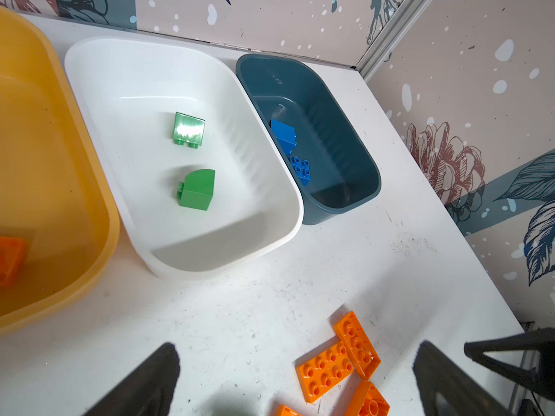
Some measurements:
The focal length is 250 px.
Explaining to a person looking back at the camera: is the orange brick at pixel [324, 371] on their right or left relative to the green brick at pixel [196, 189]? left
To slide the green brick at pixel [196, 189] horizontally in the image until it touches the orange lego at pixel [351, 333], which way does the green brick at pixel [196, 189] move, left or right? right
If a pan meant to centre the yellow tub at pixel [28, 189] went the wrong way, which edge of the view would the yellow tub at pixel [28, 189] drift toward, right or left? left
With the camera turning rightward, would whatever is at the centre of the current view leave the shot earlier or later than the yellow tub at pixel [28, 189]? later
